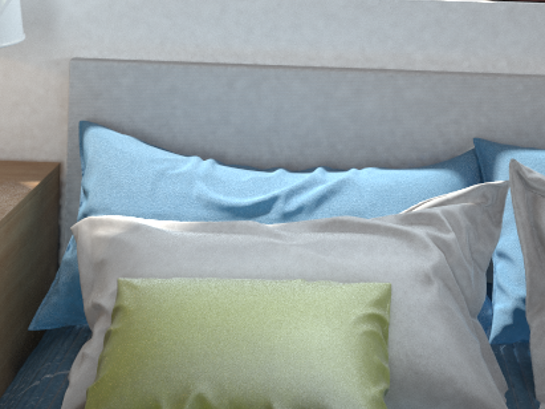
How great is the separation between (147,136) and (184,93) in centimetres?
13

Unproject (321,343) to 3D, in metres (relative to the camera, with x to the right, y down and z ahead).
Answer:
(0.08, 0.21, 1.91)

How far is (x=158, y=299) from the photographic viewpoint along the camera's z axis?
2.00m

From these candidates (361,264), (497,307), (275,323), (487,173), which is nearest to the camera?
(275,323)

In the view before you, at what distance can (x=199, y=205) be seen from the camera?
92.9 inches

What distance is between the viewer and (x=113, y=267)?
2.20m

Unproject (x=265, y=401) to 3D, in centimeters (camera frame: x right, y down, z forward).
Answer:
(-1, 28, 186)

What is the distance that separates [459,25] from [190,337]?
1.01 meters

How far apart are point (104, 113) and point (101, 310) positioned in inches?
23.7

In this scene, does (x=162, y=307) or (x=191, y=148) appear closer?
(x=162, y=307)

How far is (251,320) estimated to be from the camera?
1930 millimetres

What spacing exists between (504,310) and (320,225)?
1.32 feet

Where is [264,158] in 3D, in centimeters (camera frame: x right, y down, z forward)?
(-2, -10, 263)

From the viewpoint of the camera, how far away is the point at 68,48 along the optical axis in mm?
2629

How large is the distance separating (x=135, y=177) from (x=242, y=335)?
60 cm

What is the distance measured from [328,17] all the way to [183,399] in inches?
39.5

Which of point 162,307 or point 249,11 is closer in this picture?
point 162,307

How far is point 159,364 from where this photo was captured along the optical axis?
1.90m

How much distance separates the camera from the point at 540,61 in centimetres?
256

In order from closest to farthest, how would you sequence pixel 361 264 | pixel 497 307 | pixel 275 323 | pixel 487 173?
pixel 275 323
pixel 361 264
pixel 497 307
pixel 487 173

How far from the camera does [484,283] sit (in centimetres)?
223

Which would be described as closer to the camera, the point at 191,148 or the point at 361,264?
the point at 361,264

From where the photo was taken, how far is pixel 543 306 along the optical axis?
215cm
